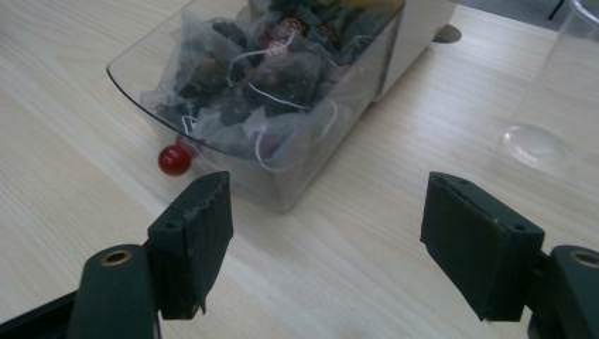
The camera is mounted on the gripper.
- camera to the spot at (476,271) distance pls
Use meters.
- 0.075 m.
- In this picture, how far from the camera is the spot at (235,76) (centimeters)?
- 19.3 cm.
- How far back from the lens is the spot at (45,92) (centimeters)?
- 25.4 cm.
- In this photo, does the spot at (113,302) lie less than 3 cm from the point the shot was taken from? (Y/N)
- N.
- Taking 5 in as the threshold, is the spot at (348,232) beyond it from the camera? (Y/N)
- Y.
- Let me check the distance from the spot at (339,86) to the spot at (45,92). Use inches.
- 10.0 in.
